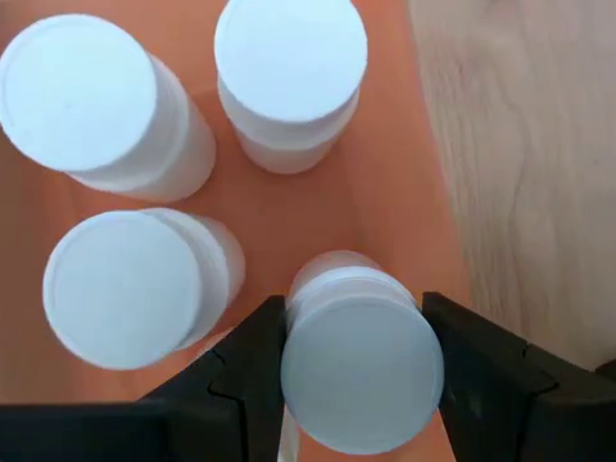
Distance of pixel (540, 289) from the lens? I need it in inches. 6.7 inches
Pixel (67, 194) is how far from the camera? I need it in inches. 6.2 inches
Say the depth of pixel (594, 280). I need it in inches. 6.8 inches
Pixel (371, 282) closer than pixel (191, 167)? Return a boolean. true
